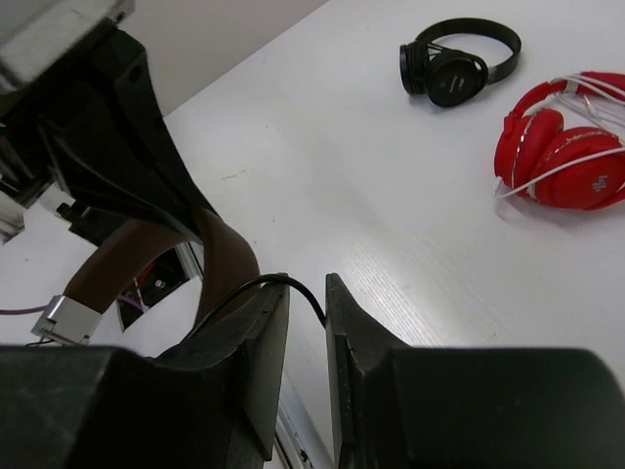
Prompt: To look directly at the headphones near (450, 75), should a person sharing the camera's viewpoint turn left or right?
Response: right

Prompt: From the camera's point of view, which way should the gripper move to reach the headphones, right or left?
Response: right

